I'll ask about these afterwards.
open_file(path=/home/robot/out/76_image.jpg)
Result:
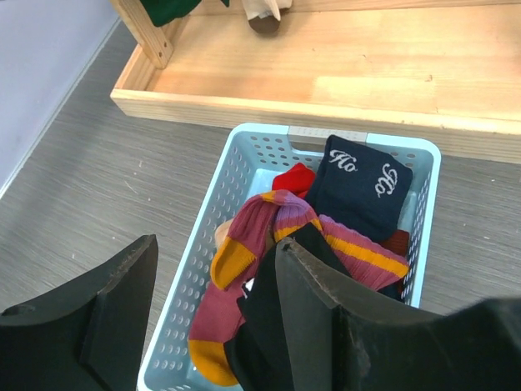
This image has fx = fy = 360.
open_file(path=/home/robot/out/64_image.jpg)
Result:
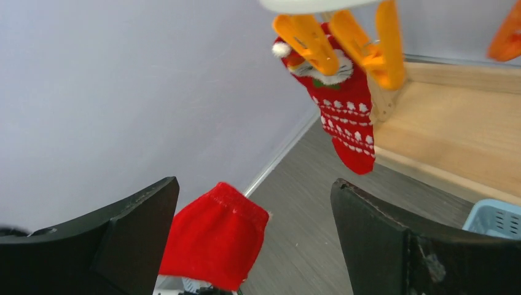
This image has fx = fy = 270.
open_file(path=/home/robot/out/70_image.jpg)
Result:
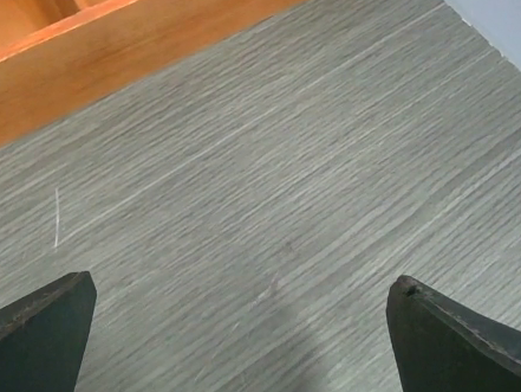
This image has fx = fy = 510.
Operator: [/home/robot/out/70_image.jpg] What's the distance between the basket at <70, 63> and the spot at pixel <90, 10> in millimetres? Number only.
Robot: 25
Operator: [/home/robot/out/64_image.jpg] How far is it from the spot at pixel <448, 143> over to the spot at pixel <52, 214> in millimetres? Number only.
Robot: 868
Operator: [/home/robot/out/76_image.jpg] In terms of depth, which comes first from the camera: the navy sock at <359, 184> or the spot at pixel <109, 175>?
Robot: navy sock at <359, 184>
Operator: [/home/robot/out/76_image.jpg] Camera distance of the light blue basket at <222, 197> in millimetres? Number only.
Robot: 403
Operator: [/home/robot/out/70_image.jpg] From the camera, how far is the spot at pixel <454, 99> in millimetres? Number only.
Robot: 271
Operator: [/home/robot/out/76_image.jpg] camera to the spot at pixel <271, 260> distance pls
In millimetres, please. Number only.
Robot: 287
